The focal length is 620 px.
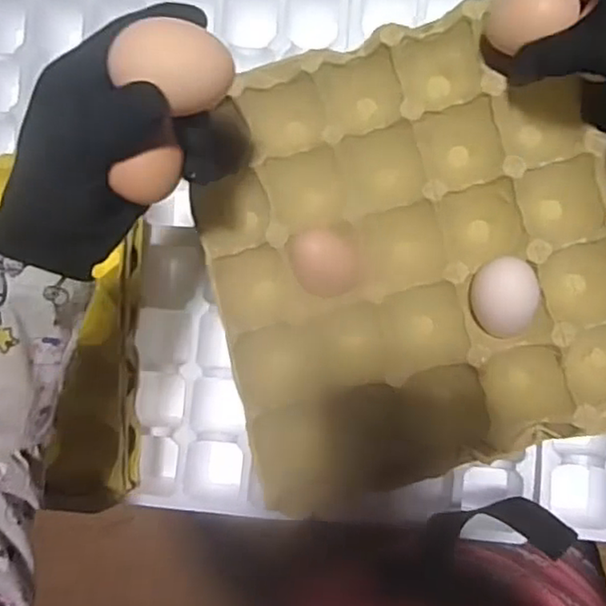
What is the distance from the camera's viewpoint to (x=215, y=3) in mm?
585

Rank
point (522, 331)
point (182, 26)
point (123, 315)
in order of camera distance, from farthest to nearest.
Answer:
1. point (123, 315)
2. point (522, 331)
3. point (182, 26)

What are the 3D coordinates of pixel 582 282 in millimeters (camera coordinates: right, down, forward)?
(180, -13, 387)

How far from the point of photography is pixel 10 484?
1.032 ft

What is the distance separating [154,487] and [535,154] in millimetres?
462

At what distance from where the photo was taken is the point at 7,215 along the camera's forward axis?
0.983 feet

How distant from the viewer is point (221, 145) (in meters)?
0.41

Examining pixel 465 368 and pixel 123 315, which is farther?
pixel 123 315

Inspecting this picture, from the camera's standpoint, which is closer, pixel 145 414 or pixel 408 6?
pixel 408 6

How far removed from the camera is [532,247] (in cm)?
35.7

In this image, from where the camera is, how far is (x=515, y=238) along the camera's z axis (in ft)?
1.29

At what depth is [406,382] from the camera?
0.36 meters

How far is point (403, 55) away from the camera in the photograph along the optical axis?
0.38 meters

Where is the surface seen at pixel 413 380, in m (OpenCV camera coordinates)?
(0.066, 0.046, 0.365)

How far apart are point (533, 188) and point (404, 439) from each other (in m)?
0.18

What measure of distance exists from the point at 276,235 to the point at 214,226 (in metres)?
0.05

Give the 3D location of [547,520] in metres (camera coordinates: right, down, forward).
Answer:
(0.206, 0.183, 0.504)

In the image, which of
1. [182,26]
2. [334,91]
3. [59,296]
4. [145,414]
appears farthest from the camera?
[145,414]

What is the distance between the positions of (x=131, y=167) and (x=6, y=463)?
0.16 metres

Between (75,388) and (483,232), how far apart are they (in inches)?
13.92

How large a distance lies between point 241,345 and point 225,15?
1.171 ft

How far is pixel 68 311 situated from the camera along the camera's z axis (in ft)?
1.05
